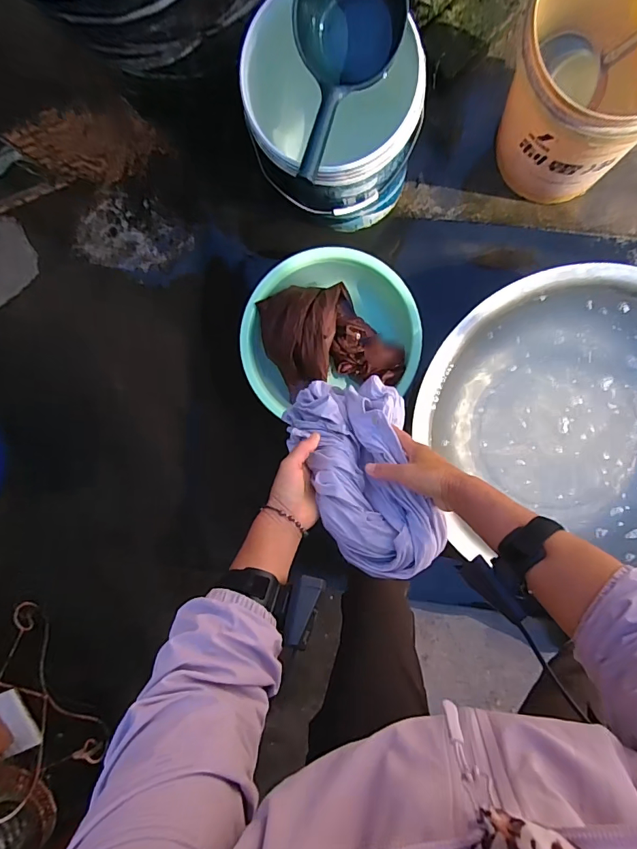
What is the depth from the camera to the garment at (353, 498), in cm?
55.5
